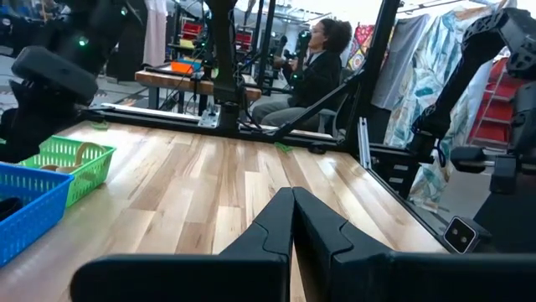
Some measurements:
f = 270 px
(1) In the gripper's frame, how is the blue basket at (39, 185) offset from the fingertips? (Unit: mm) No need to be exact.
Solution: 294 mm left, 95 mm down, 199 mm forward
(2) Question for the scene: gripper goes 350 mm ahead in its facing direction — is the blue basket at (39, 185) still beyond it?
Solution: no
